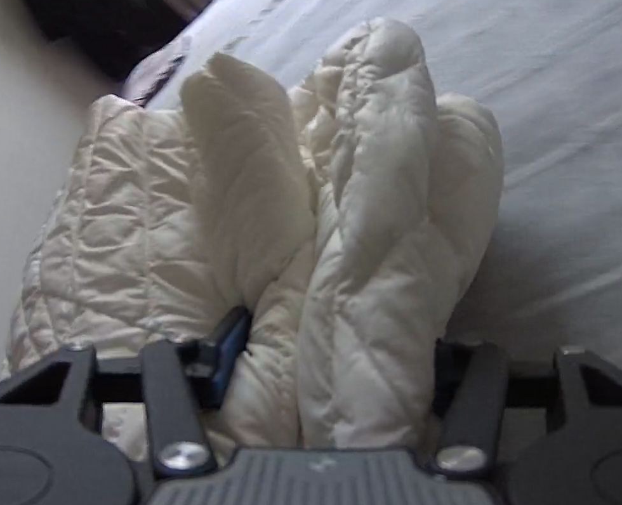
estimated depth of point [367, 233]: 0.11 meters
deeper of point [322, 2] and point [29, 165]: point [29, 165]
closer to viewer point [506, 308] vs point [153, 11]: point [506, 308]
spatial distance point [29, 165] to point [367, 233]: 2.03 meters
